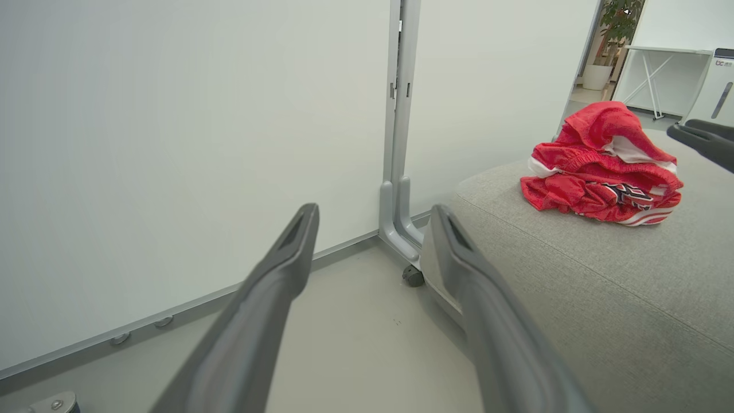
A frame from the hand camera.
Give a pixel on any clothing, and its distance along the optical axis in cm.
596,167, 40.0 centimeters
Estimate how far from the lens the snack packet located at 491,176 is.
Can't see any snack packet.
